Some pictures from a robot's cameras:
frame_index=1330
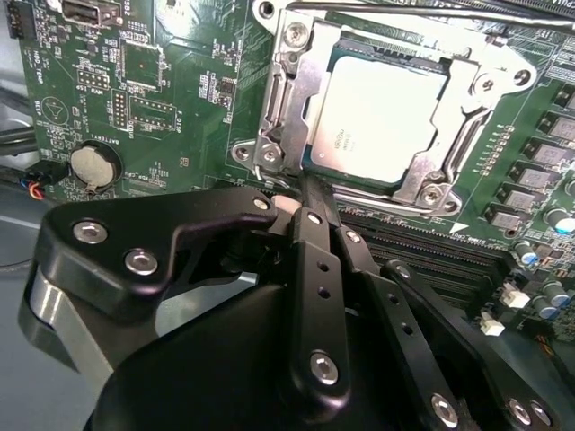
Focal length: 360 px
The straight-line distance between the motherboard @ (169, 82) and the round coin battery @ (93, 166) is 6 cm.
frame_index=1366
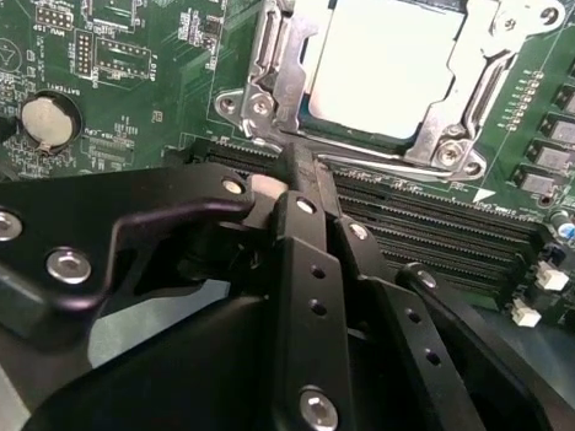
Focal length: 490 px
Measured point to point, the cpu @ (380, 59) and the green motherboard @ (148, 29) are 8 cm apart.
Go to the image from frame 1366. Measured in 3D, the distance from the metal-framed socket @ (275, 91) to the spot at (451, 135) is 7 cm.
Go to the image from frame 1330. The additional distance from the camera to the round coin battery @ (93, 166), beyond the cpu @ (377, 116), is 3 cm.
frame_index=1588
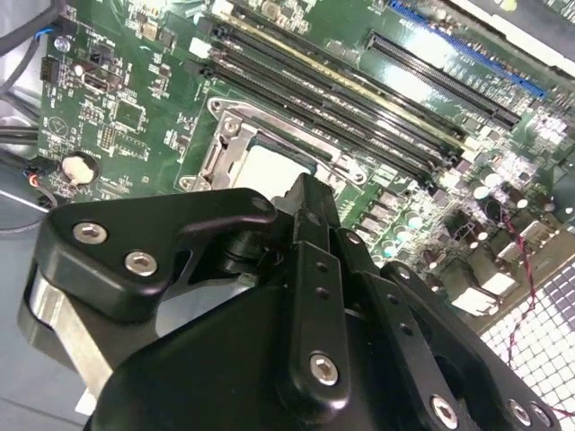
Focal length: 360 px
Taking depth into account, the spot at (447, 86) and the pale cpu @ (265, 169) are 11 cm apart.
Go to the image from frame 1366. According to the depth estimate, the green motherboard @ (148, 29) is 17 cm from the camera.
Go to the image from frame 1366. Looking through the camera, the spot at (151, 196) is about 9 cm away.
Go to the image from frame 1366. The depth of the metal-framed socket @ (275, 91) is 17 cm.
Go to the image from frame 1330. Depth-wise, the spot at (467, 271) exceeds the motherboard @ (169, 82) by 3 cm.
